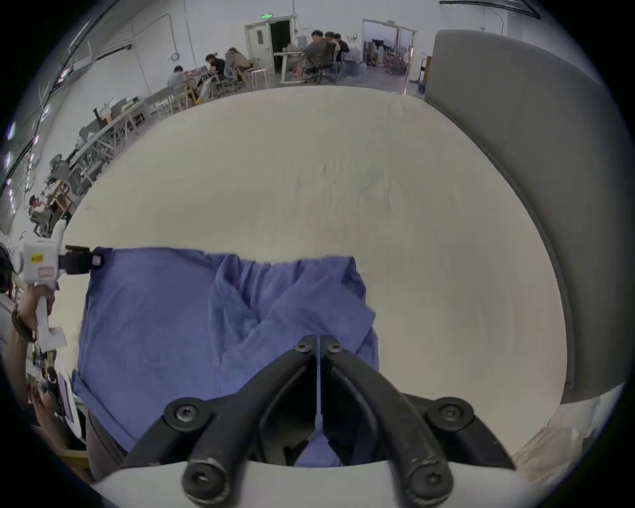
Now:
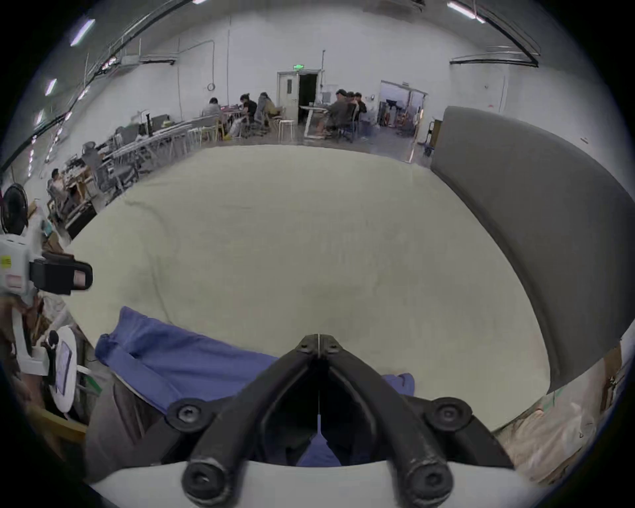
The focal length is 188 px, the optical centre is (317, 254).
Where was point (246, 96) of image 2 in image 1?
[212, 56]
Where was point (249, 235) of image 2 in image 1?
[162, 223]
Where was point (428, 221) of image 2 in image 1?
[425, 161]
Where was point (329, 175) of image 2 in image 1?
[285, 114]
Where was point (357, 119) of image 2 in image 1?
[339, 60]
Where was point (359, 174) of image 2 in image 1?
[328, 107]
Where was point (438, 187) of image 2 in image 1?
[436, 119]
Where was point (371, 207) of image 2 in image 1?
[335, 146]
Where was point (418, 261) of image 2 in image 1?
[408, 230]
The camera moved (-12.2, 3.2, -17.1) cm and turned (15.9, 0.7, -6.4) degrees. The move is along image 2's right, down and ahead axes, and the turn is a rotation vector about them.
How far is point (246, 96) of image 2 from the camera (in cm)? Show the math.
Match in image 1: (212, 56)
Lens distortion: too large to triangulate
Depth ≈ 334.8 cm
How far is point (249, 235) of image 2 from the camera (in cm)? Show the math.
Match in image 1: (162, 223)
Lens distortion: too large to triangulate
Depth ≈ 45.3 cm
